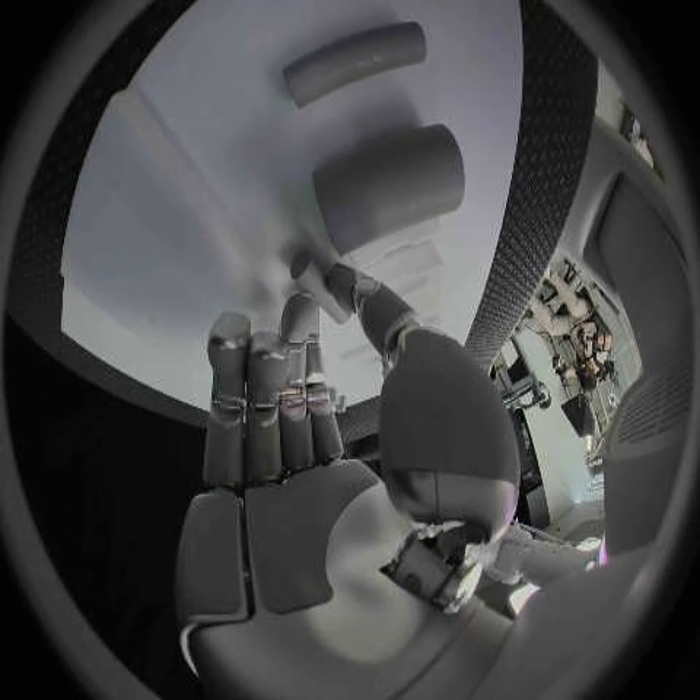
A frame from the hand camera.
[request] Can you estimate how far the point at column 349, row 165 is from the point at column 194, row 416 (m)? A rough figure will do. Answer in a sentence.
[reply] The actual distance between the point at column 194, row 416 and the point at column 349, row 165 is close to 0.34 meters.
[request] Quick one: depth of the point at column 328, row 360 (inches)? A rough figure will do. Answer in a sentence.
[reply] The distance from the camera to the point at column 328, row 360 is 8 inches.
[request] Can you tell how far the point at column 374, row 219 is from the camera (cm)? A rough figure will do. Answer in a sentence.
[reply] In this image, the depth of the point at column 374, row 219 is roughly 7 centimeters.
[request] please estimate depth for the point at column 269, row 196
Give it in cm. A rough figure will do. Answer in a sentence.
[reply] Relative to the camera, the point at column 269, row 196 sits at a depth of 8 centimeters.
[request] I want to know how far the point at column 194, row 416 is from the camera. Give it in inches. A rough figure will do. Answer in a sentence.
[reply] Along the camera's viewing axis, the point at column 194, row 416 is 10 inches out.
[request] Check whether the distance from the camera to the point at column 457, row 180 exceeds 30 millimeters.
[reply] yes
